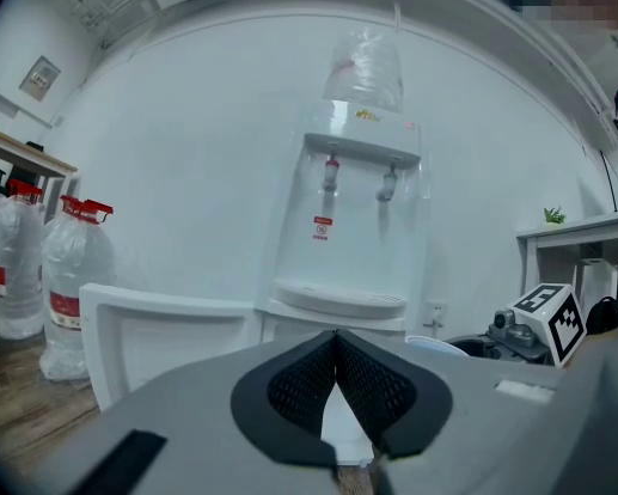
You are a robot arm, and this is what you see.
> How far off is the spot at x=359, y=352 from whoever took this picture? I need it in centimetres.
7.9cm
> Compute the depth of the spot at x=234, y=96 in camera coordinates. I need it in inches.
22.7in
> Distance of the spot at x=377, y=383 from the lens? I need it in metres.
0.064m
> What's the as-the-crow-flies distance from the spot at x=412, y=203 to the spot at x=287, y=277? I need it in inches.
11.1in
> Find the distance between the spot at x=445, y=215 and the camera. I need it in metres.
0.565m
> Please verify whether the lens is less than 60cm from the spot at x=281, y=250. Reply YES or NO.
YES
